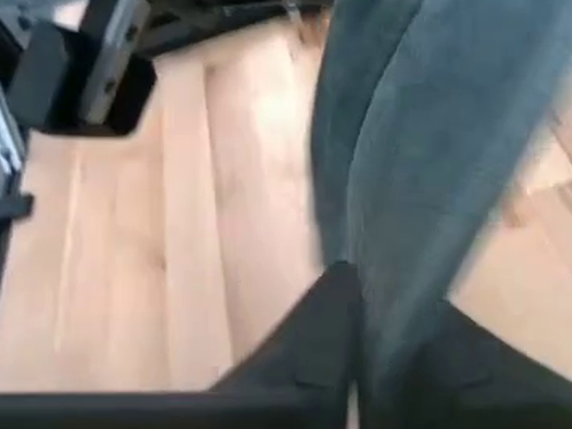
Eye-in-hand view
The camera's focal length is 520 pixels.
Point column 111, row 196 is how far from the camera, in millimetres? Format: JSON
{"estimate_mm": 484}
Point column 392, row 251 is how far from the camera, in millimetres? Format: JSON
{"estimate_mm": 98}
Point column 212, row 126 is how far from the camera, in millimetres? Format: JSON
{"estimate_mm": 500}
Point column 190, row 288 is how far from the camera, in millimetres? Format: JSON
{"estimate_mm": 404}
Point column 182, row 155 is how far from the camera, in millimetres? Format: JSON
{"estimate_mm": 489}
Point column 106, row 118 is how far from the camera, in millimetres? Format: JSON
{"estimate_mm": 194}
